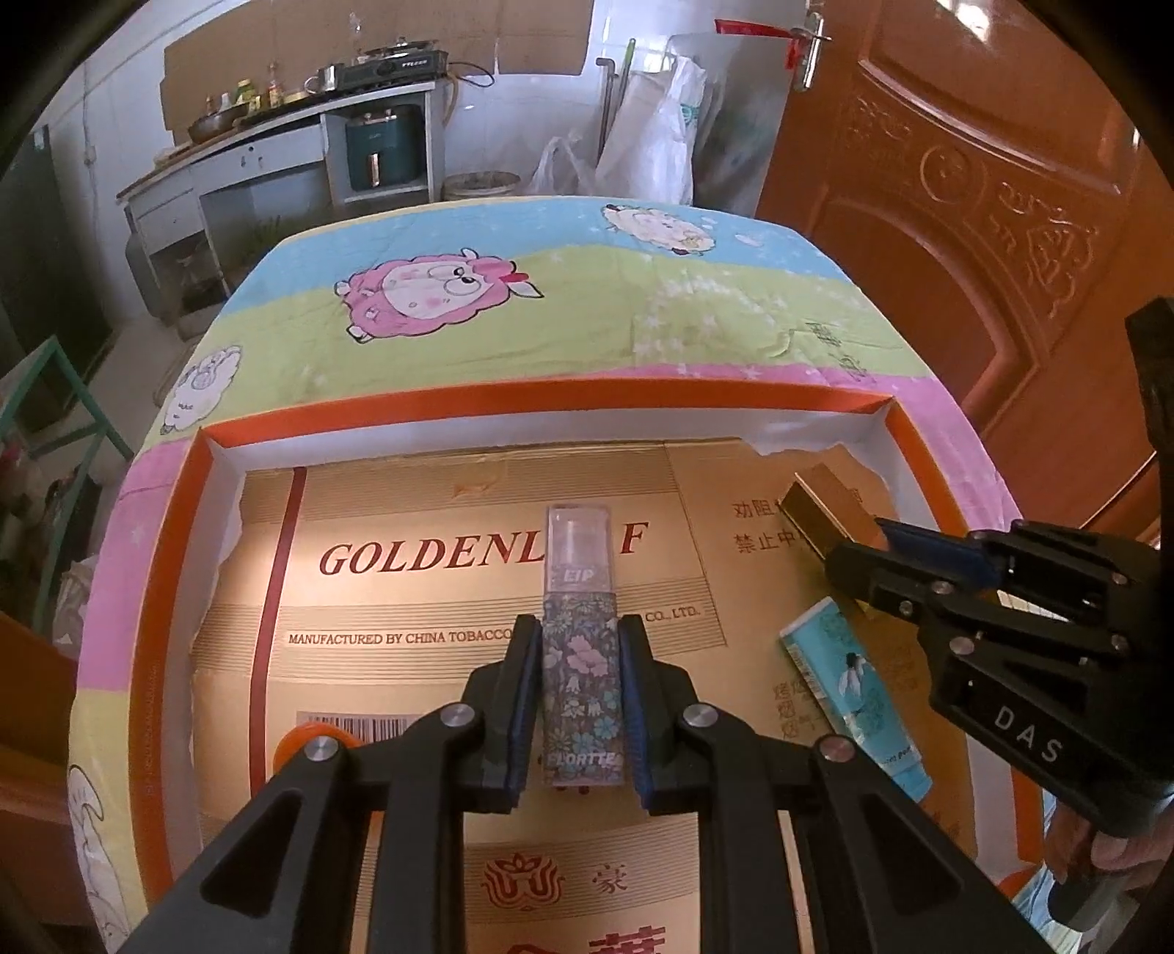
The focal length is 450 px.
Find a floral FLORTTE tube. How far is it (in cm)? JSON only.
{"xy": [579, 638], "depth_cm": 10.5}
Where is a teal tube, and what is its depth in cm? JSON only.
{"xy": [851, 696], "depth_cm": 11.2}
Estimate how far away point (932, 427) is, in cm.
21.9
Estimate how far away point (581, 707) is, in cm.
9.5
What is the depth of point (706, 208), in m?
1.153
